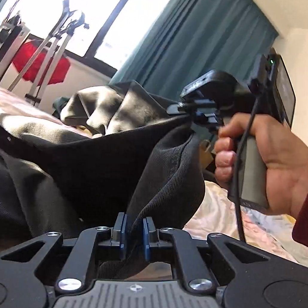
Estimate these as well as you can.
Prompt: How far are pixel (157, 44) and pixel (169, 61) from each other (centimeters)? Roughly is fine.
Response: Around 19 cm, point to point.

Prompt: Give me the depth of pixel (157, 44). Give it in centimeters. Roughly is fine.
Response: That's 164 cm.

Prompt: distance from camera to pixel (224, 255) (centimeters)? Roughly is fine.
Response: The camera is 7 cm from pixel (224, 255).

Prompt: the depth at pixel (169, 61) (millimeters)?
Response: Its depth is about 1755 mm.

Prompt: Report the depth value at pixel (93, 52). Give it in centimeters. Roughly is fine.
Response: Looks like 169 cm.

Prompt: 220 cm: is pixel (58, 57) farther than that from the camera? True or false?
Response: False

